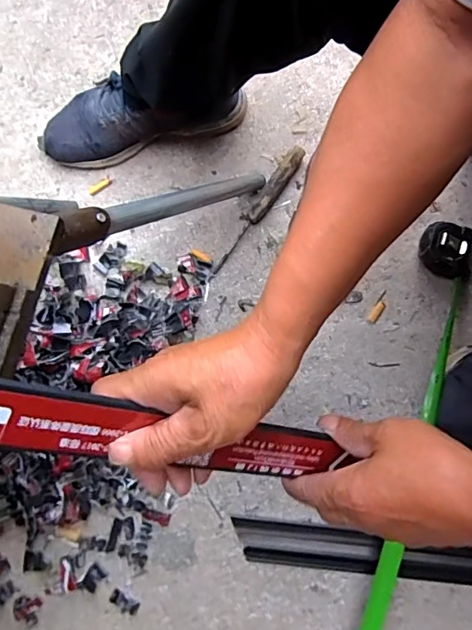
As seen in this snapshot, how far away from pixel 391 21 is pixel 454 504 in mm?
305

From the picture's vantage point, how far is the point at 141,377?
334mm

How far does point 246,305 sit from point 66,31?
50.3 cm

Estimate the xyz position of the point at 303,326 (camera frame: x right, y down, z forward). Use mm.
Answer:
(44, 4, 319)

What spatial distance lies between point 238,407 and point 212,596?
1.408 feet

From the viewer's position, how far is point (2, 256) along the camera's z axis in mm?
348

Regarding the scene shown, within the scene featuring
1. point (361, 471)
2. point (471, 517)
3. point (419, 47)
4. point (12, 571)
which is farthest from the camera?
point (12, 571)

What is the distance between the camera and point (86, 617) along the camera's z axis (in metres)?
0.66

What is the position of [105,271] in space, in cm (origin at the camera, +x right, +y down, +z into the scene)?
(-17.6, -6.6, 66.5)

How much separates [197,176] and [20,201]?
231 millimetres

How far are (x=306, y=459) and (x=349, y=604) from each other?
0.33 meters

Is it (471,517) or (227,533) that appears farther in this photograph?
(227,533)

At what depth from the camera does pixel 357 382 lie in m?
0.67

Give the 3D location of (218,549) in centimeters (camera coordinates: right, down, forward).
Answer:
(-1.8, 27.1, 65.8)

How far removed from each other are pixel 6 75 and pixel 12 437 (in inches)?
23.51

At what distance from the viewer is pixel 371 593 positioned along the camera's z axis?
63.8 centimetres

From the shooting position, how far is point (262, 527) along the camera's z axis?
2.139 feet

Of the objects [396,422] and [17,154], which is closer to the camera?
[396,422]

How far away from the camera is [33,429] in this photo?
1.051 ft

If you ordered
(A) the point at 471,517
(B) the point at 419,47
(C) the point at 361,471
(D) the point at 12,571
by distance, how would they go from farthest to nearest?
(D) the point at 12,571 > (C) the point at 361,471 > (A) the point at 471,517 > (B) the point at 419,47

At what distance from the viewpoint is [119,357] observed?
2.098 feet

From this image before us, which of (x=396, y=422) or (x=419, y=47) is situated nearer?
(x=419, y=47)

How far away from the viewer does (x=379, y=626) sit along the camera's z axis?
2.075 ft
